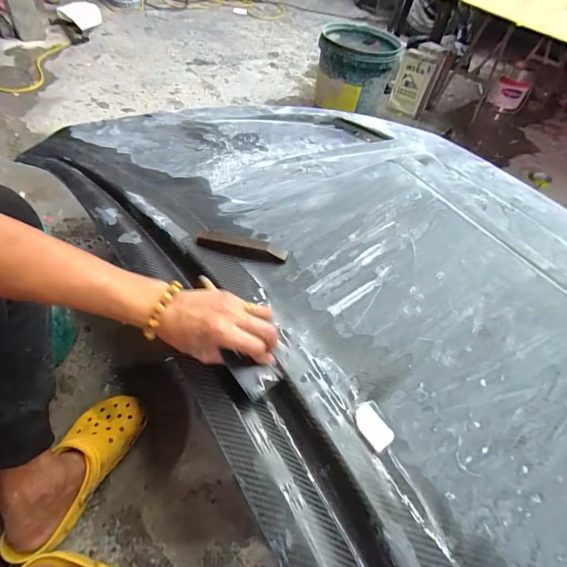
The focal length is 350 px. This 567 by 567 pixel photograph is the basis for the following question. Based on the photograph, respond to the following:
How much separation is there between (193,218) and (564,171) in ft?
5.564

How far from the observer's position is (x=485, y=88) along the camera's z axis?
68.96 inches

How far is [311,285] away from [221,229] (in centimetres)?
18.0

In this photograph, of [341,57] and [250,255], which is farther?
[341,57]

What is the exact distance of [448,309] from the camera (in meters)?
0.460

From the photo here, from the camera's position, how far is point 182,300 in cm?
39.1

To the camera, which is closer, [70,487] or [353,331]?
[353,331]

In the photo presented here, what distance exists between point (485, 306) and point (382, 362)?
0.540 ft

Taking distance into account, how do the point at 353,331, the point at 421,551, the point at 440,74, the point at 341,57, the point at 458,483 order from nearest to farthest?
the point at 421,551 < the point at 458,483 < the point at 353,331 < the point at 341,57 < the point at 440,74

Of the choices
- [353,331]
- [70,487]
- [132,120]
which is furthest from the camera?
[132,120]

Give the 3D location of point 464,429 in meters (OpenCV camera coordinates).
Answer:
(0.203, 0.163, 0.386)

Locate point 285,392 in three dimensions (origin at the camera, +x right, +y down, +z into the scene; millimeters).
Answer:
(2, 127, 404)

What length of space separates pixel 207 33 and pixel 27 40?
907 millimetres

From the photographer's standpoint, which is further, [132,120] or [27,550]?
[132,120]

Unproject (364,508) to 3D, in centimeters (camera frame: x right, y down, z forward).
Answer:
(8.0, 22.1, 33.9)

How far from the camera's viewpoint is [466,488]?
357 mm

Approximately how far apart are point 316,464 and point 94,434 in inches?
16.65

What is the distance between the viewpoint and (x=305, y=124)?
0.850m

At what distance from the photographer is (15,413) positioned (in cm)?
45.0

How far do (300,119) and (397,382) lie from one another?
0.688 m

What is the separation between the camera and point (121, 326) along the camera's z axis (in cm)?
77.1

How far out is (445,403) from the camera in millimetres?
402

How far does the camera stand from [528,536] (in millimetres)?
335
